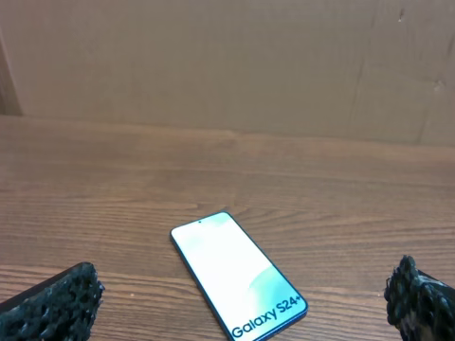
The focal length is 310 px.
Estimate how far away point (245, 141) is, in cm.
58.3
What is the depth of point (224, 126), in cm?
62.5
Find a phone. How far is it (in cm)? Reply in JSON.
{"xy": [256, 302], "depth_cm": 27.1}
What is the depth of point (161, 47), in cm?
55.6
